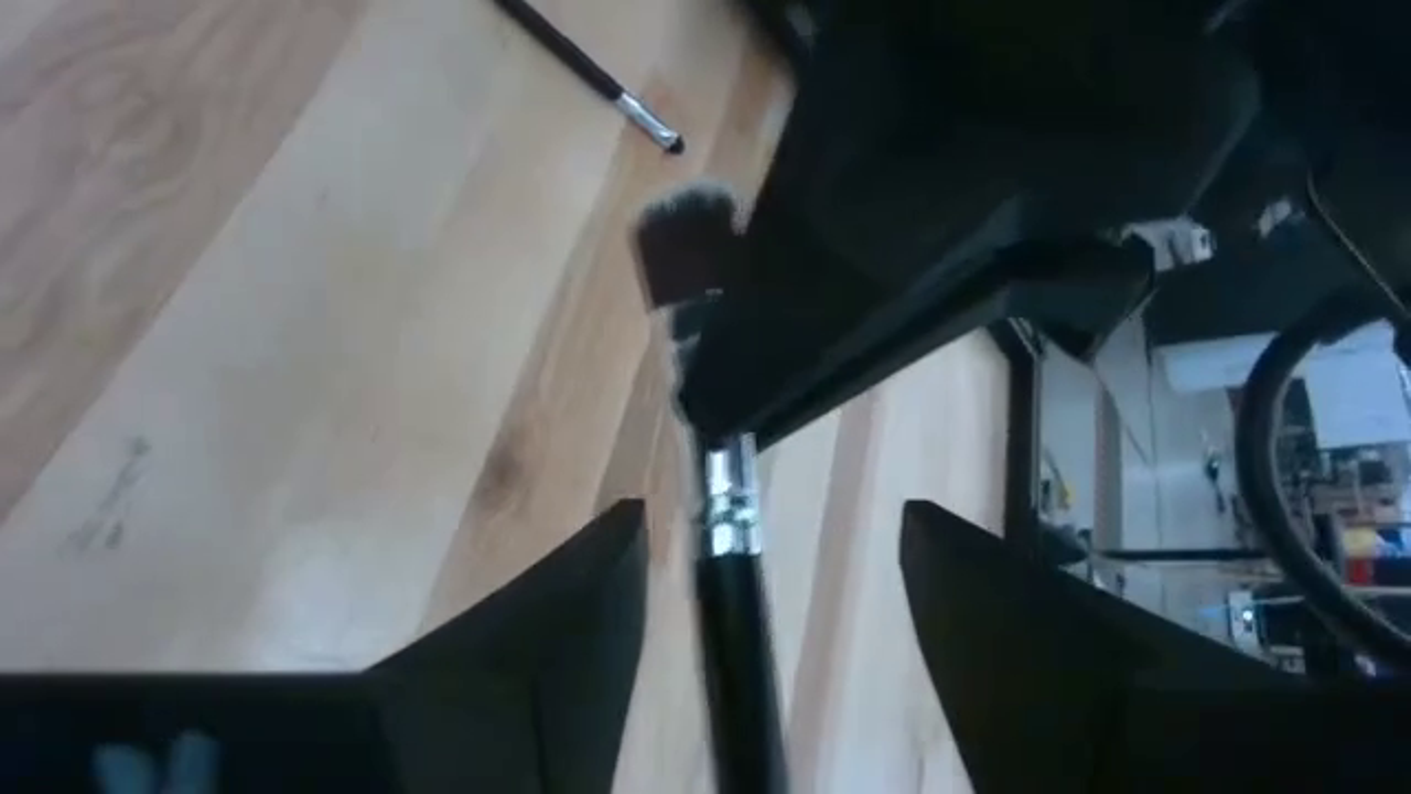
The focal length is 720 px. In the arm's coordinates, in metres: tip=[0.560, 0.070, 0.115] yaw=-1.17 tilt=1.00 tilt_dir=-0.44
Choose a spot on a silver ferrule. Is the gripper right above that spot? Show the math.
Silver ferrule: at (728, 484)
Going straight down, the gripper lands at: (384, 543)
Error right in the image: about -0.014 m (measured parallel to the ground, though from here the point appears right of the landing spot)
Error up in the image: about 0.005 m
Image right, in the arm's axes = (cos(yaw), sin(yaw)) = (cos(-1.17), sin(-1.17)) = (0.390, -0.921)
Image up, in the arm's axes = (-sin(yaw), cos(yaw)) = (0.921, 0.390)
Move = error right * image right + error up * image up = -0.014 * (0.390, -0.921) + 0.005 * (0.921, 0.390) = (-0.001, 0.015) m
Goal = tip + move = (0.560, 0.070) + (-0.001, 0.015) = (0.559, 0.085) m
Length of the move = sqrt((-0.001)^2 + 0.015^2) = 0.015 m
Lined up (within 0.02 m)? 0.015 < 0.02, so yes
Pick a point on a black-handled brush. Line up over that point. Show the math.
Black-handled brush: at (585, 69)
Going straight down, the gripper lands at: (384, 543)
Error right in the image: about 0.058 m
Error up in the image: about 0.180 m
Image right, in the arm's axes = (cos(yaw), sin(yaw)) = (cos(-1.17), sin(-1.17)) = (0.390, -0.921)
Image up, in the arm's axes = (-sin(yaw), cos(yaw)) = (0.921, 0.390)
Move = error right * image right + error up * image up = 0.058 * (0.390, -0.921) + 0.180 * (0.921, 0.390) = (0.188, 0.017) m
Goal = tip + move = (0.560, 0.070) + (0.188, 0.017) = (0.748, 0.087) m
Length of the move = sqrt(0.188^2 + 0.017^2) = 0.189 m
Already lined up (within 0.02 m)? 0.189 >= 0.02, so no
